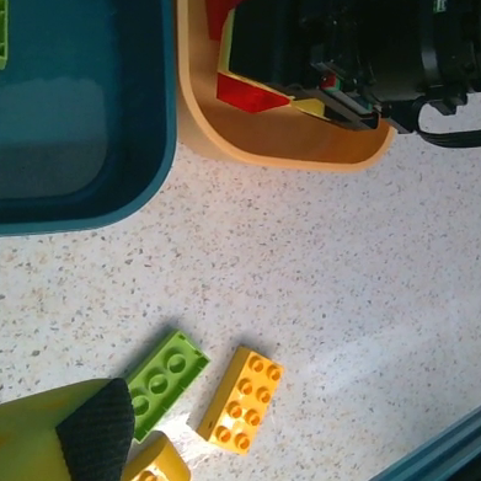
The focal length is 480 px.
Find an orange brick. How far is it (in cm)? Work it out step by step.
Location: (240, 397)
Edges: (219, 447), (264, 356)
Size in the image = sqrt((264 - 219)^2 + (447 - 356)^2) = 102 px
Actual size: about 6.3 cm
Distance from the camera = focal length * actual size / size in the image = 480 * 6.3 / 102 = 29.6 cm
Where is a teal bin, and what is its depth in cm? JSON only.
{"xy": [65, 59], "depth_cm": 27.4}
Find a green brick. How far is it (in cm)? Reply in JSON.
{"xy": [166, 368], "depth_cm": 29.9}
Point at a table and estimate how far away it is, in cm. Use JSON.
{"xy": [385, 266], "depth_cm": 42.8}
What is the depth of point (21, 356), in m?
0.261
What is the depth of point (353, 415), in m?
0.402
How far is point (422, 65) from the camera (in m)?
0.215
